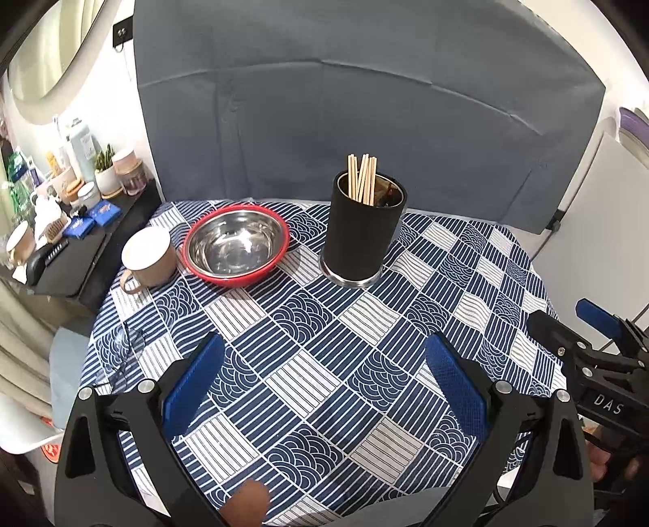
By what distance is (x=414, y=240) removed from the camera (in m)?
0.52

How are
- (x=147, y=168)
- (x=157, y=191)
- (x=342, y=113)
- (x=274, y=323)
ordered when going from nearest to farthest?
(x=274, y=323)
(x=342, y=113)
(x=147, y=168)
(x=157, y=191)

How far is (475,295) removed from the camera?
1.401 feet

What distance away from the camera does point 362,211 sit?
31.5 cm

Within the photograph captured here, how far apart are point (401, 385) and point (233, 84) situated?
1.876ft

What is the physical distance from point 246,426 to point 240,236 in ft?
1.04

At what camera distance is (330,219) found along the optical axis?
14.53 inches

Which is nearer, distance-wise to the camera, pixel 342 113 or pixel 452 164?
pixel 342 113

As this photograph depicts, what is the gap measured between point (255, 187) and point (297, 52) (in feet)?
1.01

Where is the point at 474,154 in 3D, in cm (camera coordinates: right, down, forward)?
(34.3, -24.9, 45.2)

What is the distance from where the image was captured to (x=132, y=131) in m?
0.38

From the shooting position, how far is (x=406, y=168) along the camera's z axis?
49.6 centimetres

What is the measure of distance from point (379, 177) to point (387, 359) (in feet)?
0.91

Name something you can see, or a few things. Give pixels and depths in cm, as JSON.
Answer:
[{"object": "mug", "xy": [148, 258], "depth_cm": 33.1}, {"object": "black holder", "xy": [362, 235], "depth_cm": 34.4}, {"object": "desk", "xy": [308, 365], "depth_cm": 32.3}, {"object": "red-rimmed bowl", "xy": [237, 245], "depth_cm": 43.0}]

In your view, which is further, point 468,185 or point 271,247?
point 468,185

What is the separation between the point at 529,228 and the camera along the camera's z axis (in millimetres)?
610

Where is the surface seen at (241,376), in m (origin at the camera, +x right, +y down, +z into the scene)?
(-0.111, 0.152, 0.299)

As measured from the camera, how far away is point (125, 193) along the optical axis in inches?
17.05
